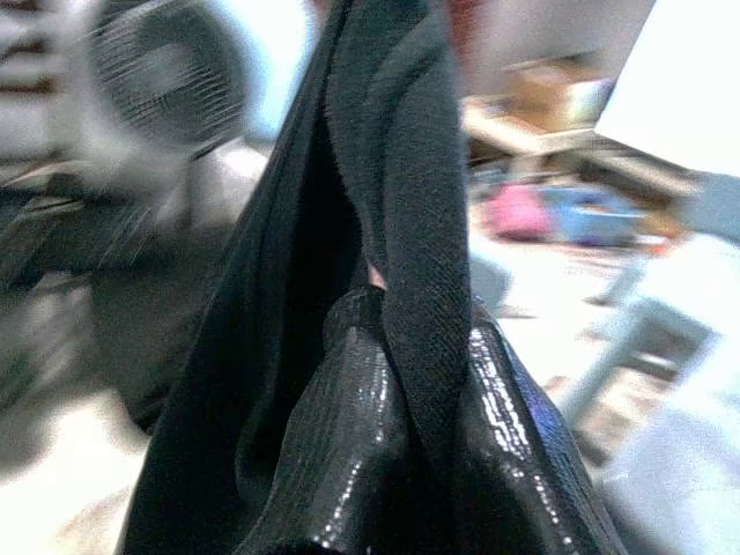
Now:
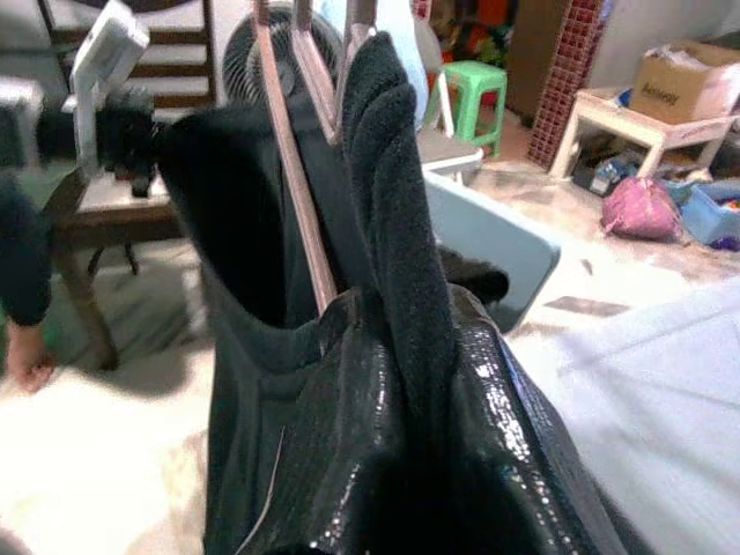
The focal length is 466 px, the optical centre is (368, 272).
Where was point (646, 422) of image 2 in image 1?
out of view
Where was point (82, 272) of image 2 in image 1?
out of view
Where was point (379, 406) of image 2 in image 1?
on the gripper
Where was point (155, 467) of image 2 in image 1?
out of view
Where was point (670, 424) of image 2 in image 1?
out of view
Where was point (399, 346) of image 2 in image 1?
on the gripper
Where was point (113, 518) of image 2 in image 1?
out of view
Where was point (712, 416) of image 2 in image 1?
out of view
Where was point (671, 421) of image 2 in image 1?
out of view
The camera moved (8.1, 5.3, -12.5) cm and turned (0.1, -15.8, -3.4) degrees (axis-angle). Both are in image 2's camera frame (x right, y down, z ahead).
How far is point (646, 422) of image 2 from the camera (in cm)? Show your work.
Same point in image 1: out of view, so can't triangulate
Depth by eye ~ 26.2 cm
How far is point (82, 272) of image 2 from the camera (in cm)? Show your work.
Same point in image 1: out of view, so can't triangulate
Depth by eye ~ 104.1 cm
